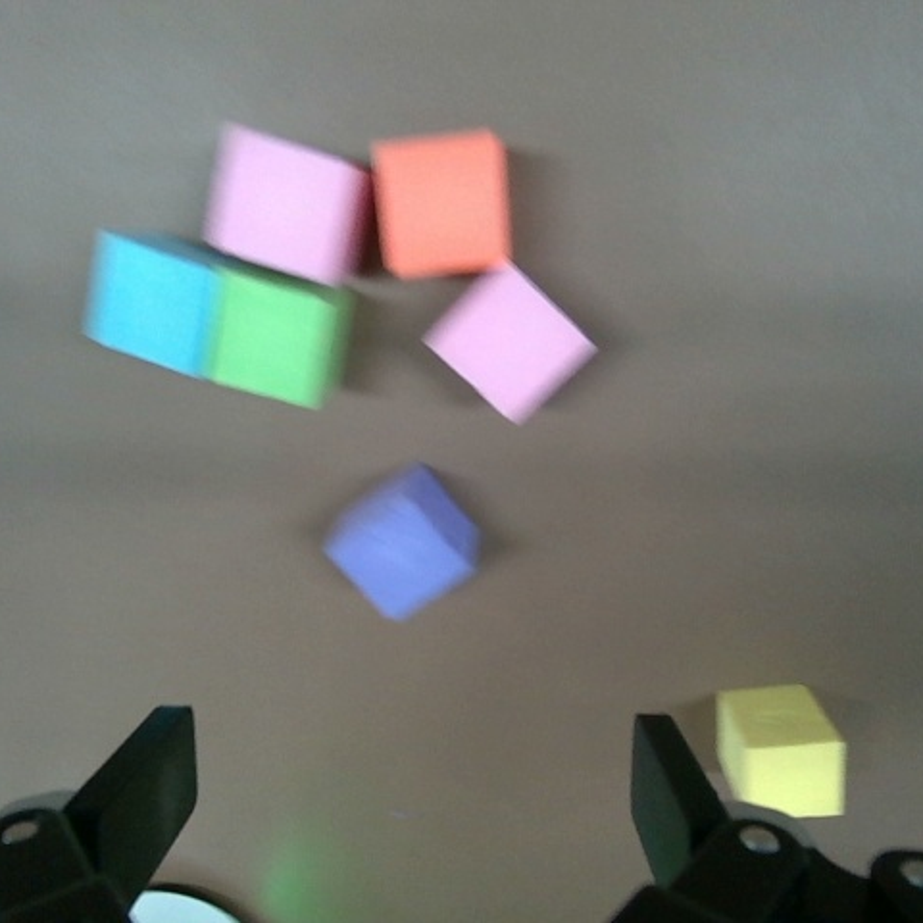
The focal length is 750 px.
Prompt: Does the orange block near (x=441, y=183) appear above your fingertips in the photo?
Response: yes

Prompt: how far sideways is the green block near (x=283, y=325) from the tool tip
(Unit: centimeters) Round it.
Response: left: 8

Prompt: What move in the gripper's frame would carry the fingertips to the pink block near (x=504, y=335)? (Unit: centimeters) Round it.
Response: right: 3, up: 11, forward: 24

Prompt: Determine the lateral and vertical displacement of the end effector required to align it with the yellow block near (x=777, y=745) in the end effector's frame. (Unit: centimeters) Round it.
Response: right: 21, down: 14

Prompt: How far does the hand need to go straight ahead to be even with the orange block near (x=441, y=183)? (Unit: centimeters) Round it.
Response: 22

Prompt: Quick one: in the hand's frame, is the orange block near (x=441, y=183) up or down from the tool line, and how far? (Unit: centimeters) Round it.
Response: up: 18

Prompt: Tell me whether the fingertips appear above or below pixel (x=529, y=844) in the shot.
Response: above

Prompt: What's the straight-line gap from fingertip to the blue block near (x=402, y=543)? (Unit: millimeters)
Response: 270

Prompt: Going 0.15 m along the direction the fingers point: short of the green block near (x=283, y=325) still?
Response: yes

